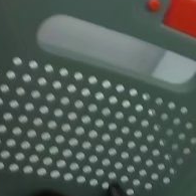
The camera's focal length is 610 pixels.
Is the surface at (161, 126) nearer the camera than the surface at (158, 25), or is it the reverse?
surface at (158, 25)
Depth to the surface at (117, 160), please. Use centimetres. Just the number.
44.0
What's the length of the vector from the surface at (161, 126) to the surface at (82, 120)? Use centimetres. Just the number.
5.6
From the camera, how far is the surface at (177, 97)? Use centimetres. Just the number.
40.8
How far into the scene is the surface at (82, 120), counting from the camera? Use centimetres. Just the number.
40.9
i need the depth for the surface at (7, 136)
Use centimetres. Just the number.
40.8
